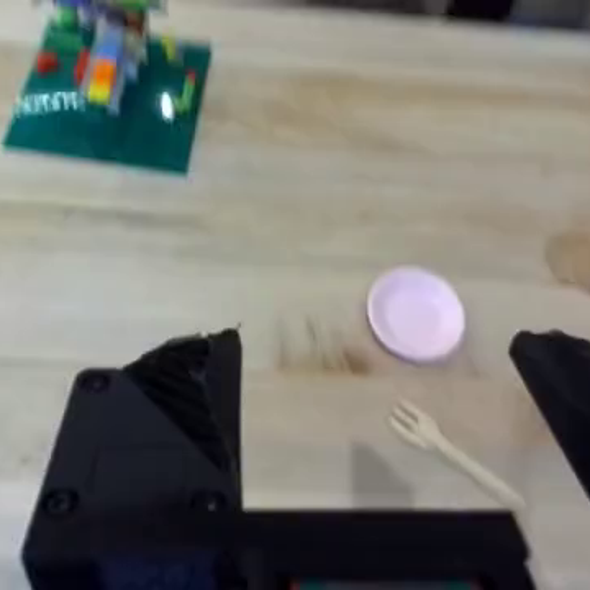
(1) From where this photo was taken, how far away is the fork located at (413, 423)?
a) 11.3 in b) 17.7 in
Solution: b
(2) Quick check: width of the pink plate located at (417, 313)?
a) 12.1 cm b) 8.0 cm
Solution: b
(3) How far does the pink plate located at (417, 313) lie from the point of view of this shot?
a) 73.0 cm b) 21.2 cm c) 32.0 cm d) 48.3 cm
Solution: d
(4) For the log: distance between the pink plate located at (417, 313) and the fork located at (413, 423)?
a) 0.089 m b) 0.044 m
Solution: a
